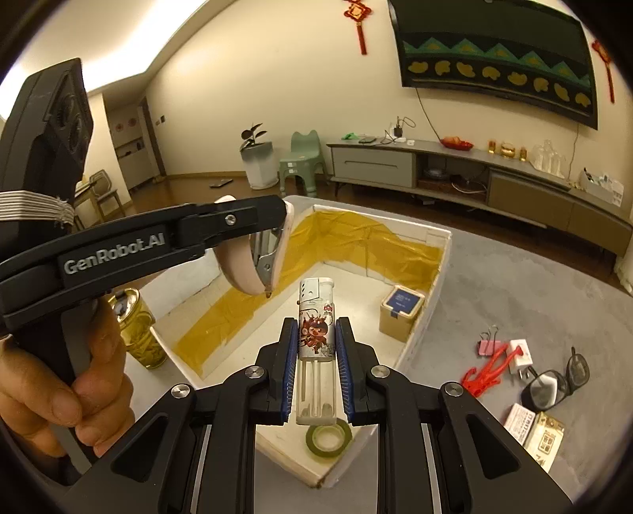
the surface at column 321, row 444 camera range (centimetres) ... 20
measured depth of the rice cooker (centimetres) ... No rice cooker in view.
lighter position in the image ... column 317, row 336
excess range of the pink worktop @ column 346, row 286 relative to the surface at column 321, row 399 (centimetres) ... Pink worktop not found.
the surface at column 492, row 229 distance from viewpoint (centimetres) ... 123
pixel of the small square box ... column 402, row 312
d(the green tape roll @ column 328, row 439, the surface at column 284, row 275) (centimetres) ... 25
